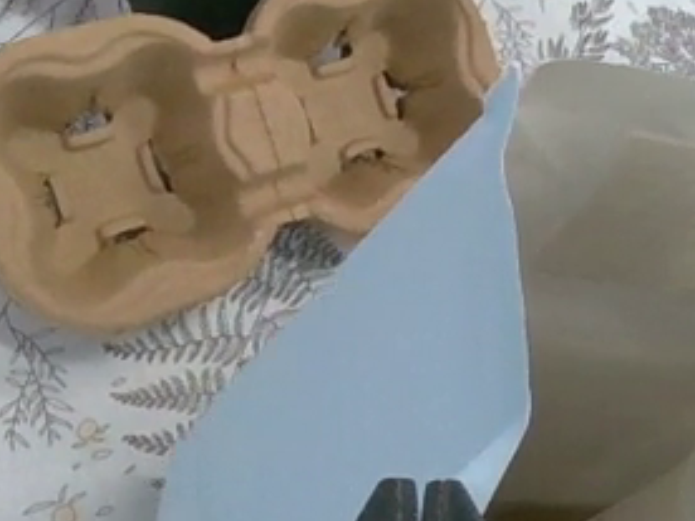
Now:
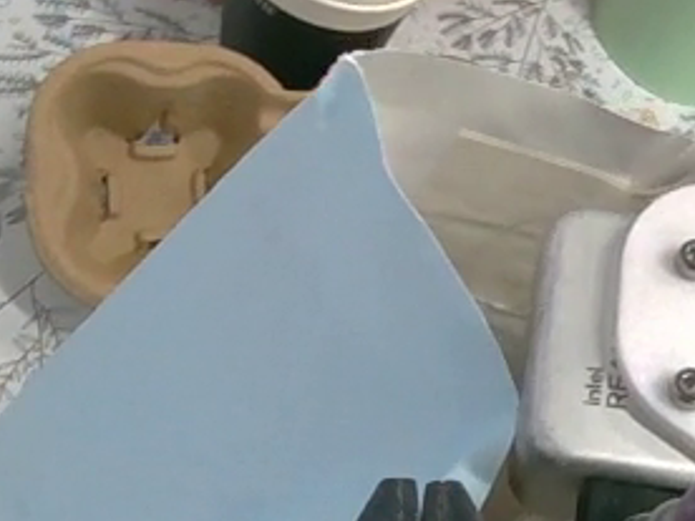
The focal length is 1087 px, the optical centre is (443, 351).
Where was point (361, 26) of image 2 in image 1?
out of view
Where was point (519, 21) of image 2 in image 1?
out of view
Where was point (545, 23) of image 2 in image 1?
out of view
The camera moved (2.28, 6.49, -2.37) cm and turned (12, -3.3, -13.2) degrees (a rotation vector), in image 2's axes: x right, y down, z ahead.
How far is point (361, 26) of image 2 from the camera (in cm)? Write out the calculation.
Same point in image 1: out of view, so can't triangulate
Estimated depth ≈ 43.9 cm
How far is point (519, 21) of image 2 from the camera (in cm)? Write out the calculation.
Same point in image 1: out of view, so can't triangulate
Estimated depth ≈ 61.6 cm
